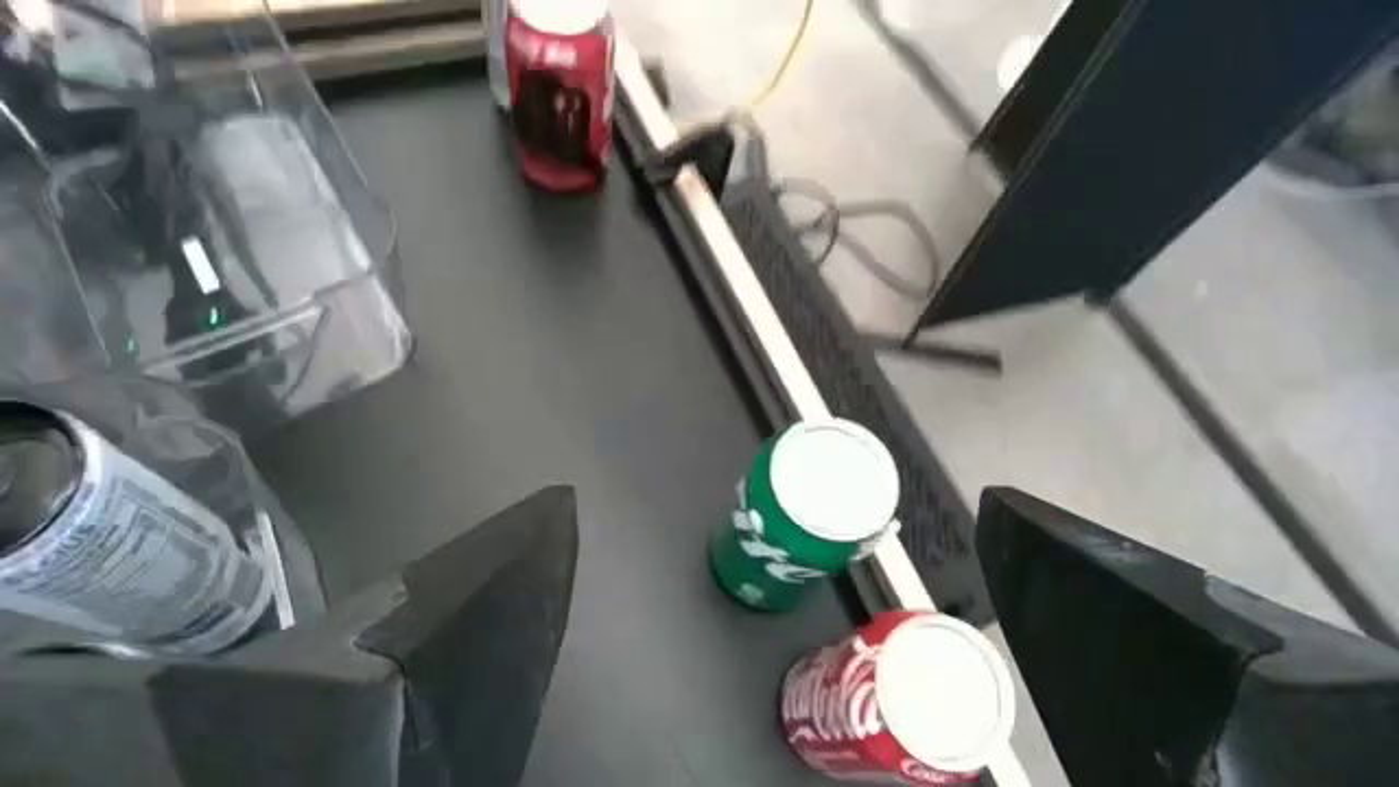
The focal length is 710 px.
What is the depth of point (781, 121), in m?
1.767
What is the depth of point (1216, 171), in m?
1.237
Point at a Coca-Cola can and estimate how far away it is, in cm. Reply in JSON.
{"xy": [901, 696], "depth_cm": 25.8}
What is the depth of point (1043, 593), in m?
0.086
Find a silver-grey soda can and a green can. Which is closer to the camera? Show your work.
Silver-grey soda can: pixel (127, 567), depth ≈ 22.6 cm
Green can: pixel (818, 488), depth ≈ 28.2 cm
Depths: 22.6 < 28.2
Answer: silver-grey soda can
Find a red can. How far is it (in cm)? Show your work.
Location: (560, 40)
Edges: (510, 96), (613, 96)
Size in pixels = 613 − 510 = 103 px
Real size ≈ 6.2 cm
Distance = focal length × real size ÷ size in pixels = 710 × 6.2 ÷ 103 = 42.7 cm
